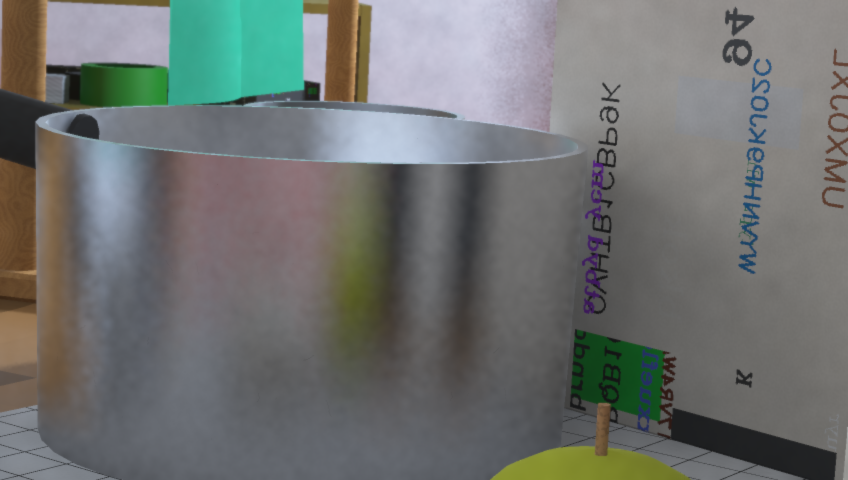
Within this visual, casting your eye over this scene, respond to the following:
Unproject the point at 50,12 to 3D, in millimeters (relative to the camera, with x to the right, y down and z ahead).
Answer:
(-651, -396, 3273)

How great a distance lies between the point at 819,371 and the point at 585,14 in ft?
0.476

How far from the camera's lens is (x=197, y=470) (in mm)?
519

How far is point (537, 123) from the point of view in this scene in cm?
345.4

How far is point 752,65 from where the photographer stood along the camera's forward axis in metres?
0.573

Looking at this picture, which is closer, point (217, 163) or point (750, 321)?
point (217, 163)

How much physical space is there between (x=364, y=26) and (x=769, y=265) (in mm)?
1742

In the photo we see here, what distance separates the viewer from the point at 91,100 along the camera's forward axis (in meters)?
2.273

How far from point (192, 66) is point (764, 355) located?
0.415 meters

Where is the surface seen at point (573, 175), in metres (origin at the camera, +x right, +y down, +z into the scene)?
(0.044, -0.019, 0.554)

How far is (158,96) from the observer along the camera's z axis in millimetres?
2289

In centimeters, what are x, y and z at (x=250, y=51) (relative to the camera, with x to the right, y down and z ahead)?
(-9.0, -9.8, 97.7)

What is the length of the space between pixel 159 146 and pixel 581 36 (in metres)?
0.149

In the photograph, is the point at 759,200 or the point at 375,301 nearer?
the point at 375,301

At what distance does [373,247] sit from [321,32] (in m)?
2.882

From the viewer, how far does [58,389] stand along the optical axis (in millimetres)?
550

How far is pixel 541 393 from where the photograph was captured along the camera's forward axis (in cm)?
55.5

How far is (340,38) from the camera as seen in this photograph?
114.5 centimetres

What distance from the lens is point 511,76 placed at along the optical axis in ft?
11.259

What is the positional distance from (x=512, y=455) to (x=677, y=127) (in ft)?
0.406
